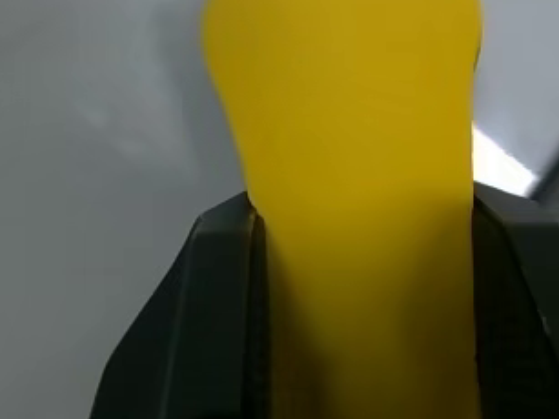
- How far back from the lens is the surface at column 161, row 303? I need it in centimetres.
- about 7.2 centimetres
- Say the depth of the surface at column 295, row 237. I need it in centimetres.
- about 8.7 centimetres
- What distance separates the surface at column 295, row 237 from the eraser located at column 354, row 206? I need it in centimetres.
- about 0.8 centimetres
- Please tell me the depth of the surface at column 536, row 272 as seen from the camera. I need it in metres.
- about 0.072 metres
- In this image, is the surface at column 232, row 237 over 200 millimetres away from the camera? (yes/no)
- no
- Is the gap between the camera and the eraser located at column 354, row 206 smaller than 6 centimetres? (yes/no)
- no
